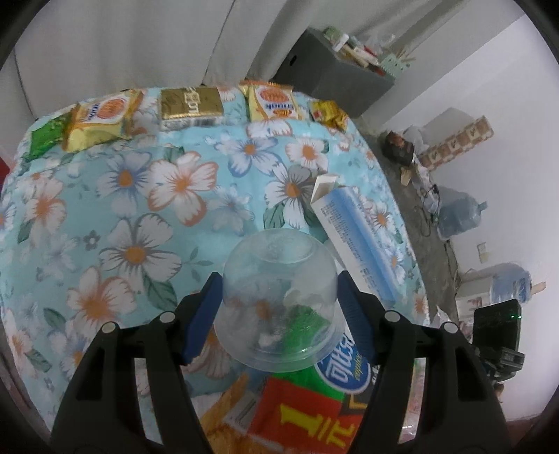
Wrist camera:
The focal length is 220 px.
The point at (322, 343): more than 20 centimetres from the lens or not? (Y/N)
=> N.
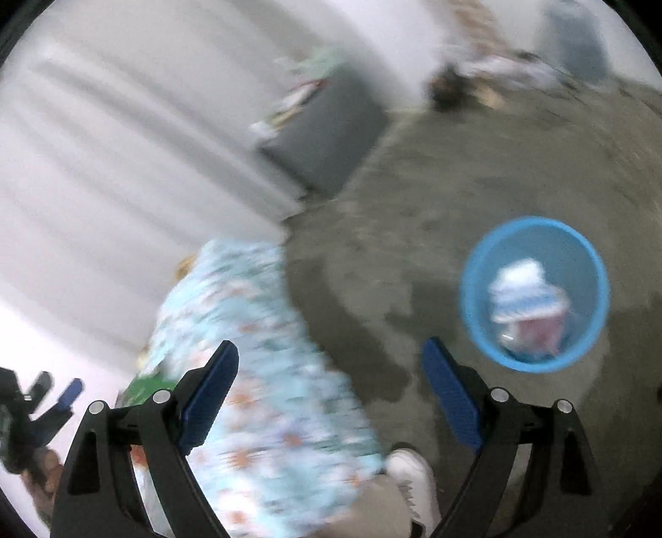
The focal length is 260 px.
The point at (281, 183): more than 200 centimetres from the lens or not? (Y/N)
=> N.
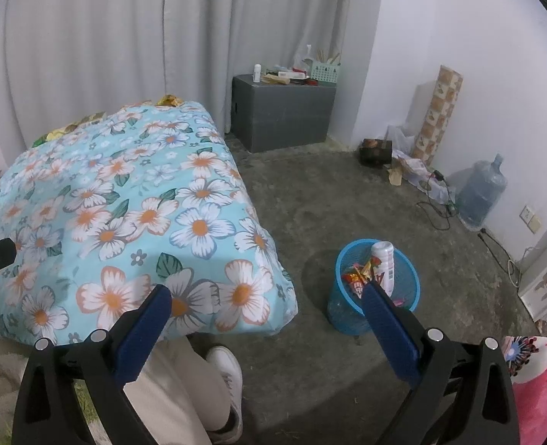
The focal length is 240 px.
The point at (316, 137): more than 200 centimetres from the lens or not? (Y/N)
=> N.
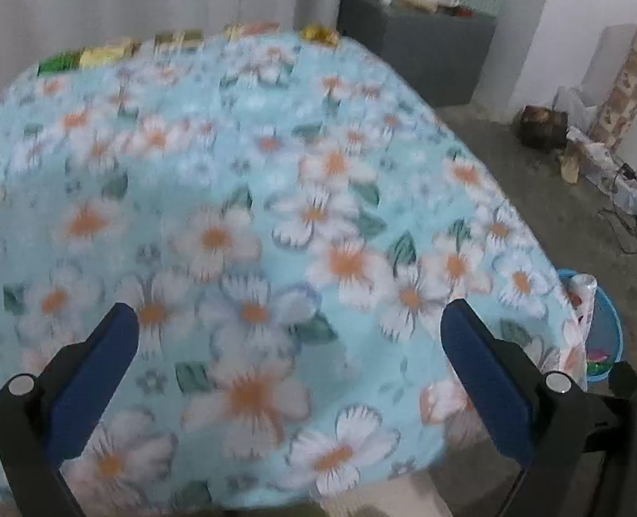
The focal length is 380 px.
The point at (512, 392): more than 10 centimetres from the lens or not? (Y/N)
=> N.
